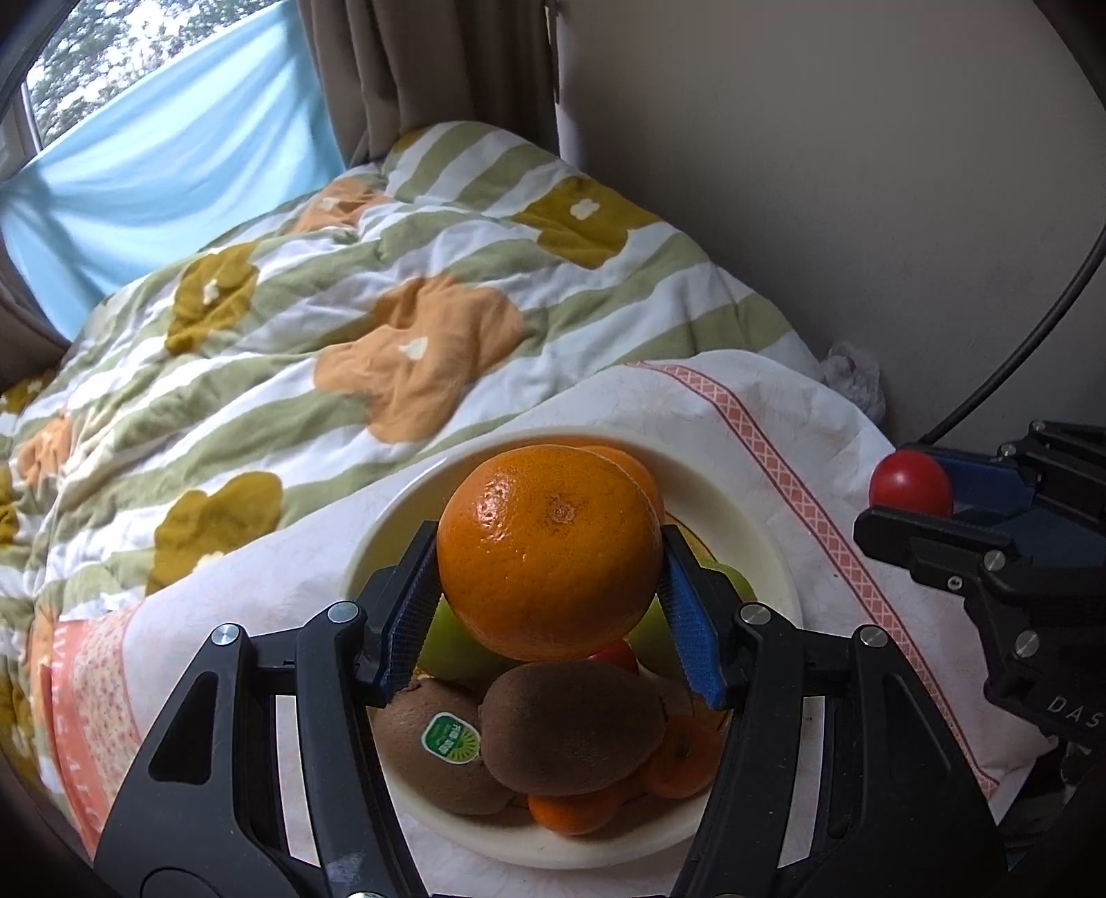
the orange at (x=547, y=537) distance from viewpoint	86 mm
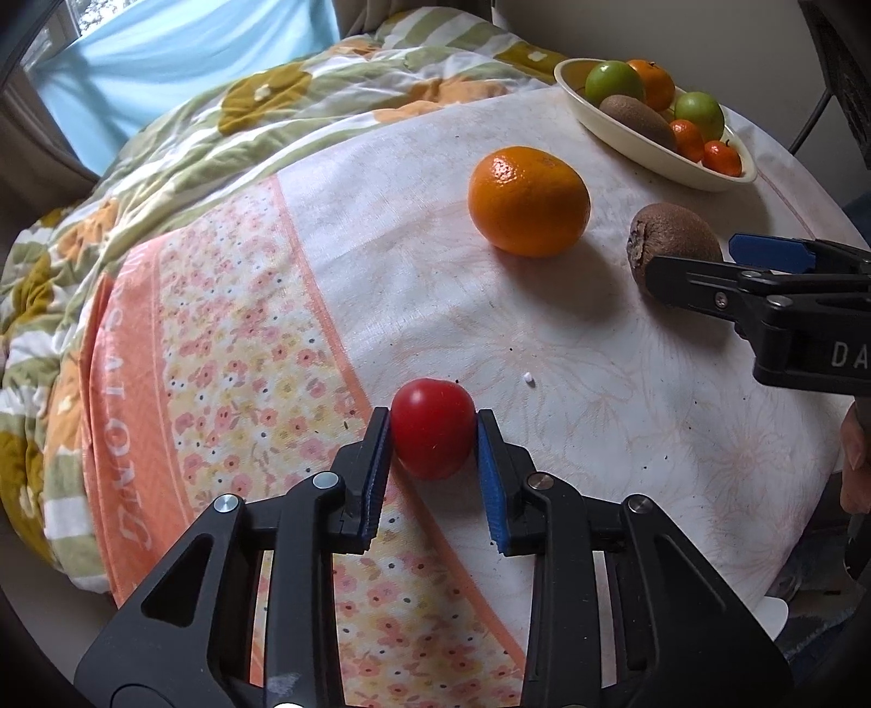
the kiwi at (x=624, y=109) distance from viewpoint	159 mm
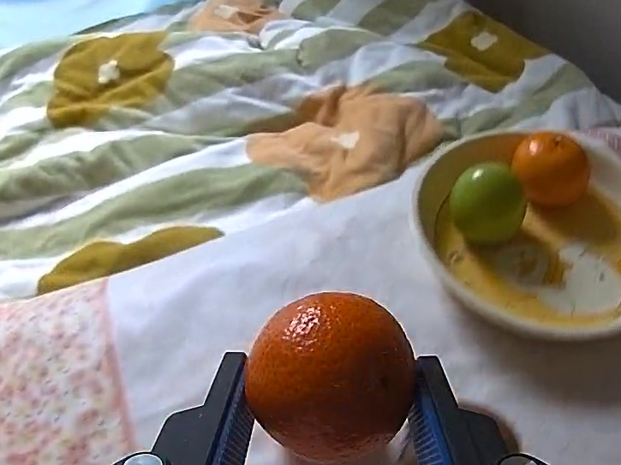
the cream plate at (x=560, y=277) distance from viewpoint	335 mm
